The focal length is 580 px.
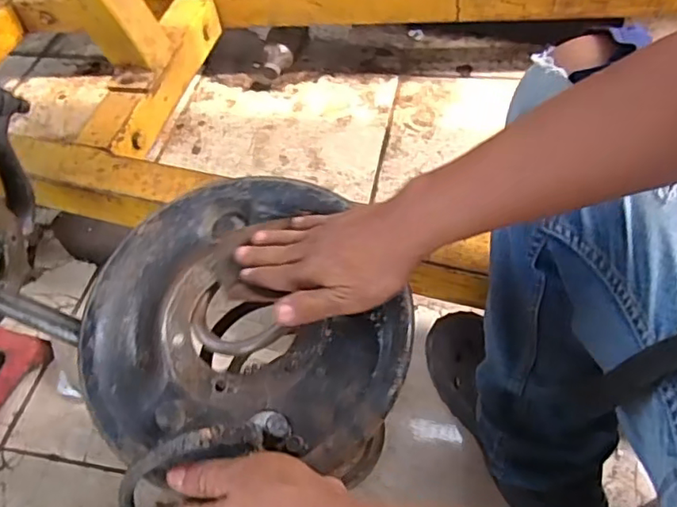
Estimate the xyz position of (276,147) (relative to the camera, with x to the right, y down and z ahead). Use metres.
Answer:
(-0.113, -0.192, 1.053)

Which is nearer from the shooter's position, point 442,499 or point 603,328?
point 603,328

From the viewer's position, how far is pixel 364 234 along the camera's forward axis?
0.413 m

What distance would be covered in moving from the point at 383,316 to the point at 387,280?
0.239 ft

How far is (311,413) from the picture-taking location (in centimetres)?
44.9

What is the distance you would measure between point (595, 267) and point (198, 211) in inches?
13.46

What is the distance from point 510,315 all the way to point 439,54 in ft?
2.520

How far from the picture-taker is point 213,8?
3.491ft

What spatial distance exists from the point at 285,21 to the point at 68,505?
869 millimetres

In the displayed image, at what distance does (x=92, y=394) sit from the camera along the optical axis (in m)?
0.461

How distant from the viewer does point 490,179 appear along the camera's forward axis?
0.364m

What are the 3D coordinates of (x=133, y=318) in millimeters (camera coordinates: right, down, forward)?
(-179, 57, 507)

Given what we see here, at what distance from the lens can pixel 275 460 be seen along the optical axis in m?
0.400

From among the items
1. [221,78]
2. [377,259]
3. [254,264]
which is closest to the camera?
[377,259]

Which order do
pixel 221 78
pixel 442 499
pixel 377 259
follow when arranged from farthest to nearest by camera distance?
pixel 221 78 → pixel 442 499 → pixel 377 259

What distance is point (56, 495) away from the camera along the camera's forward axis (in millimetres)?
706

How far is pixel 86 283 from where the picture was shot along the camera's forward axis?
2.952ft

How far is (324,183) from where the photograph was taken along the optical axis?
0.985 metres

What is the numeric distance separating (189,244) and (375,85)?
27.93 inches

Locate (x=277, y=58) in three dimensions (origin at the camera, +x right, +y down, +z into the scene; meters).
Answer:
(-0.118, -0.379, 1.127)

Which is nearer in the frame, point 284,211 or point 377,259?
point 377,259

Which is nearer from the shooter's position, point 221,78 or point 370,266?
point 370,266

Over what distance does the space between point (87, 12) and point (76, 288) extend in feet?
1.346
